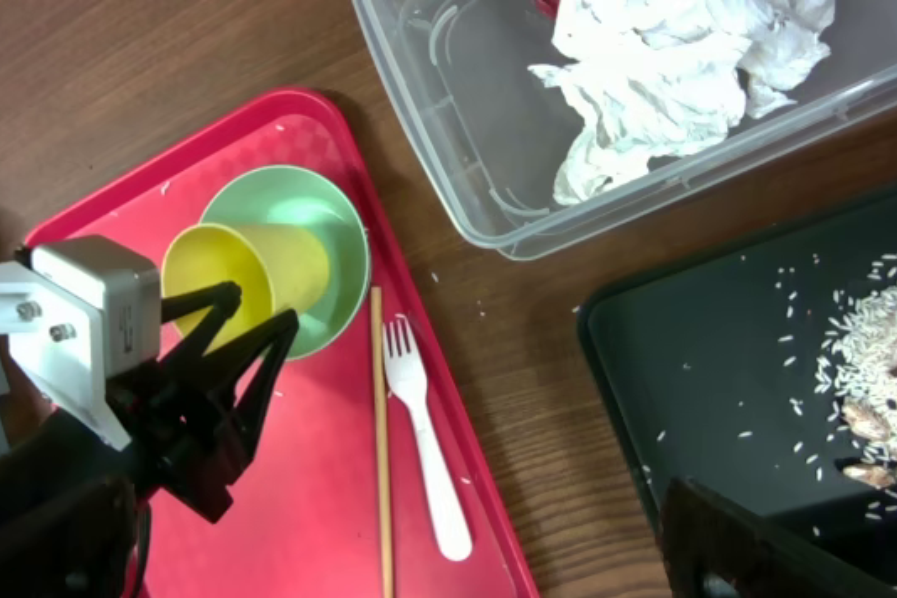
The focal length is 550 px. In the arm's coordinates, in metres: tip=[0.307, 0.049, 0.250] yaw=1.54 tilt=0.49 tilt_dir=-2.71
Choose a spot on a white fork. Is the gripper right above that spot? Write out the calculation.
White fork: pixel (407, 378)
Spot straight below the gripper: (492, 359)
Gap right in the picture ≈ -0.054 m
Gap up in the picture ≈ -0.013 m
Picture right, in the arm's axes = (cos(yaw), sin(yaw)) = (cos(1.54), sin(1.54)) = (0.031, 1.000)
Picture up, in the arm's axes = (-sin(yaw), cos(yaw)) = (-1.000, 0.031)
Move = gap right × picture right + gap up × picture up = -0.054 × (0.031, 1.000) + (-0.013) × (-1.000, 0.031) = (0.011, -0.054) m
New position = tip + move = (0.307, 0.049) + (0.011, -0.054) = (0.318, -0.005) m
Length of the move = √(0.011² + (-0.054)²) = 0.055 m
Lined up (within 0.02 m)? 0.055 ≥ 0.02, so no
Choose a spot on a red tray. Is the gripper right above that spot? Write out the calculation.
Red tray: pixel (288, 551)
Spot straight below the gripper: (492, 359)
Gap right in the picture ≈ -0.142 m
Gap up in the picture ≈ -0.139 m
Picture right, in the arm's axes = (cos(yaw), sin(yaw)) = (cos(1.54), sin(1.54)) = (0.031, 1.000)
Picture up, in the arm's axes = (-sin(yaw), cos(yaw)) = (-1.000, 0.031)
Move = gap right × picture right + gap up × picture up = -0.142 × (0.031, 1.000) + (-0.139) × (-1.000, 0.031) = (0.135, -0.146) m
New position = tip + move = (0.307, 0.049) + (0.135, -0.146) = (0.442, -0.097) m
Length of the move = √(0.135² + (-0.146)²) = 0.199 m
Lined up (within 0.02 m)? 0.199 ≥ 0.02, so no
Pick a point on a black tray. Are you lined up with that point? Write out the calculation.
Black tray: pixel (682, 326)
Spot straight below the gripper: (492, 359)
Gap right in the picture ≈ 0.111 m
Gap up in the picture ≈ 0.022 m
Picture right, in the arm's axes = (cos(yaw), sin(yaw)) = (cos(1.54), sin(1.54)) = (0.031, 1.000)
Picture up, in the arm's axes = (-sin(yaw), cos(yaw)) = (-1.000, 0.031)
Move = gap right × picture right + gap up × picture up = 0.111 × (0.031, 1.000) + 0.022 × (-1.000, 0.031) = (-0.019, 0.112) m
New position = tip + move = (0.307, 0.049) + (-0.019, 0.112) = (0.288, 0.161) m
Length of the move = √((-0.019)² + 0.112²) = 0.114 m
Lined up (within 0.02 m)? 0.114 ≥ 0.02, so no
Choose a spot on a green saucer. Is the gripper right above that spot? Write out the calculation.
Green saucer: pixel (279, 194)
Spot straight below the gripper: (492, 359)
Gap right in the picture ≈ -0.129 m
Gap up in the picture ≈ 0.104 m
Picture right, in the arm's axes = (cos(yaw), sin(yaw)) = (cos(1.54), sin(1.54)) = (0.031, 1.000)
Picture up, in the arm's axes = (-sin(yaw), cos(yaw)) = (-1.000, 0.031)
Move = gap right × picture right + gap up × picture up = -0.129 × (0.031, 1.000) + 0.104 × (-1.000, 0.031) = (-0.108, -0.126) m
New position = tip + move = (0.307, 0.049) + (-0.108, -0.126) = (0.199, -0.077) m
Length of the move = √((-0.108)² + (-0.126)²) = 0.166 m
Lined up (within 0.02 m)? 0.166 ≥ 0.02, so no
